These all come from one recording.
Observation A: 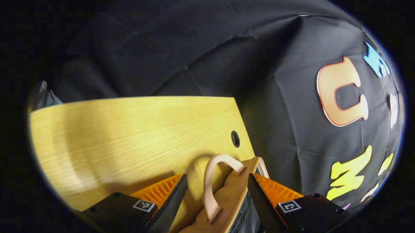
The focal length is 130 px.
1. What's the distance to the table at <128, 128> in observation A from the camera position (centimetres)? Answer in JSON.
{"value_cm": 12.0}
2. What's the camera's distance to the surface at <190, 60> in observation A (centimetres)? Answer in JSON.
{"value_cm": 43.4}
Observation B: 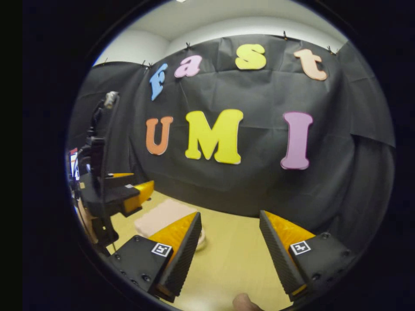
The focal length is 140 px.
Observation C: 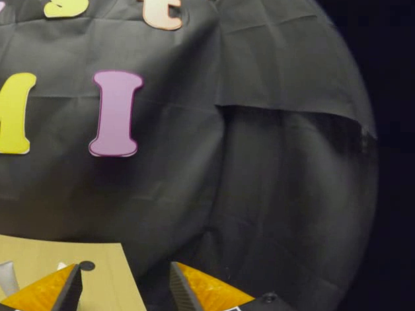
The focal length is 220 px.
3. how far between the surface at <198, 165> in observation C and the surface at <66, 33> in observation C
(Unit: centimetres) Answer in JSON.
{"value_cm": 78.6}
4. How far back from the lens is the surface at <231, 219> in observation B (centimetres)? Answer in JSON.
{"value_cm": 78.5}
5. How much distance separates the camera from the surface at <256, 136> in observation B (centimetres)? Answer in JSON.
{"value_cm": 69.4}
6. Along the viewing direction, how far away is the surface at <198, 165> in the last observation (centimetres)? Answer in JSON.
{"value_cm": 89.6}
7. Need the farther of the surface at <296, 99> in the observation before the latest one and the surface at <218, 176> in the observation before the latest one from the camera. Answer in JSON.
{"value": "surface at <218, 176> in the observation before the latest one"}
